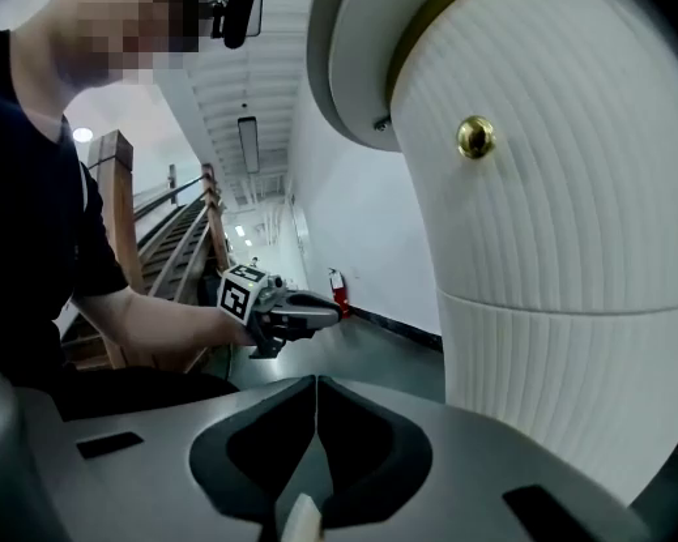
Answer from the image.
[request] i need the depth for pixel (173, 144)
I need it in m.
[reply] 3.64 m
[request] What is the depth value of pixel (363, 229) (m)?
[reply] 1.40 m
[request] How far is it from pixel (311, 461) over to pixel (272, 103) (m)?
[reply] 3.17 m
[request] Give the depth of pixel (311, 461) relative to the camera. I need it in m.
[reply] 0.43 m
[request] Pixel (363, 229) to pixel (363, 268), how far (m)?
[reply] 0.32 m
